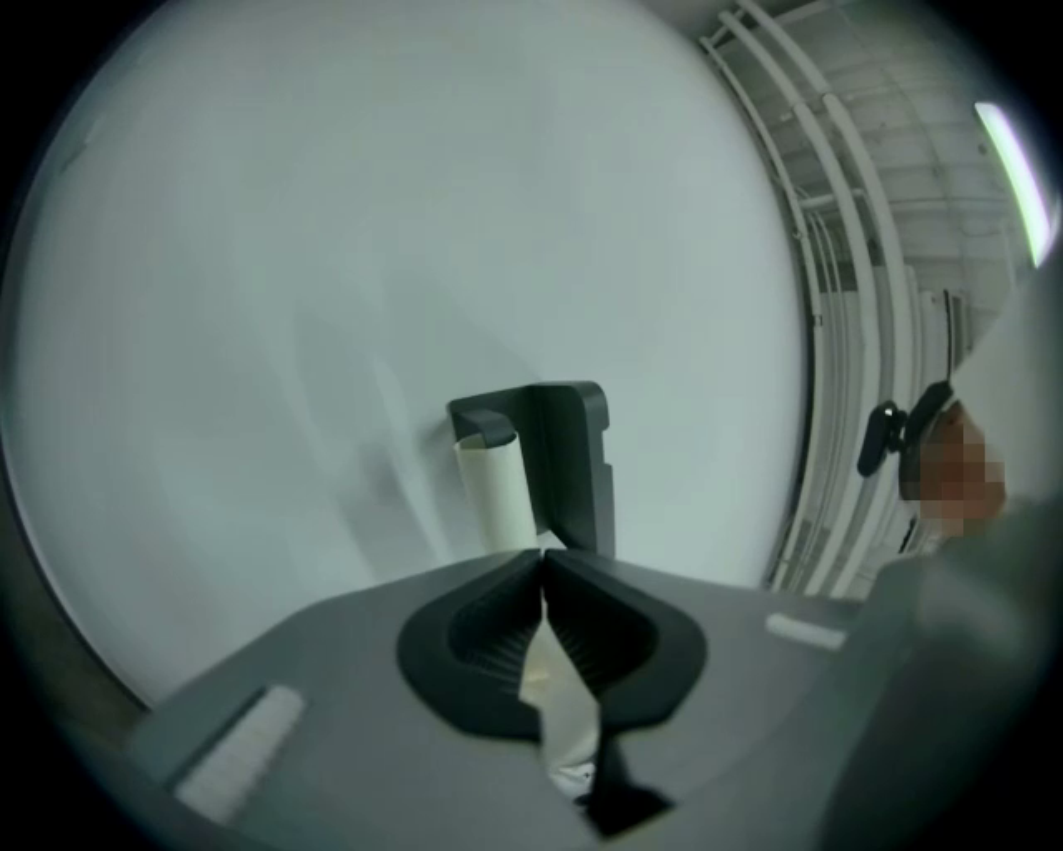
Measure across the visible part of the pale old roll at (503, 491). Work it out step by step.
Actual span ≈ 3.8 cm
Opposite edges: (468, 498), (527, 487)
Apparent span = sqrt((527 - 468)^2 + (498 - 487)^2) = 60 px
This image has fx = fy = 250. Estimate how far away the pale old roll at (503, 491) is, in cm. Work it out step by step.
Depth = focal length * actual span / apparent span = 250 * 3.8 / 60 = 15.8 cm
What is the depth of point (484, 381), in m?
0.218
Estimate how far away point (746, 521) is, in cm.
42.5
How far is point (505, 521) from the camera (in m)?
0.155
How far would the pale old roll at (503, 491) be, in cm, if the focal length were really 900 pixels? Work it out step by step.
Depth = focal length * actual span / apparent span = 900 * 3.8 / 60 = 57.0 cm
